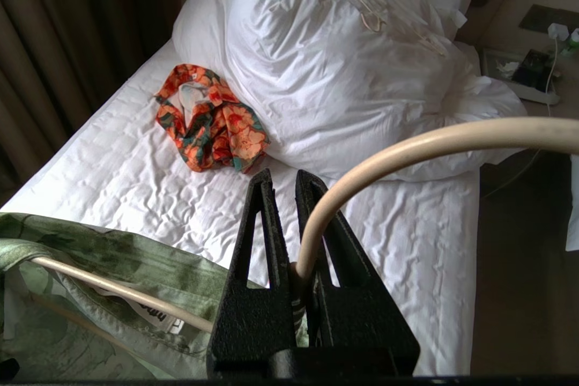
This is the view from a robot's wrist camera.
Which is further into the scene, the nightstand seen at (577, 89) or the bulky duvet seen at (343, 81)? the nightstand
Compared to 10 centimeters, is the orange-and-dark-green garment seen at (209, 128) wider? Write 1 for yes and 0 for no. 1
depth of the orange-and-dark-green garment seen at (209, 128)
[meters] ~0.950 meters
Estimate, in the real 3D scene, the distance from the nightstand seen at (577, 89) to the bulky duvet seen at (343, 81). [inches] ~51.6 inches
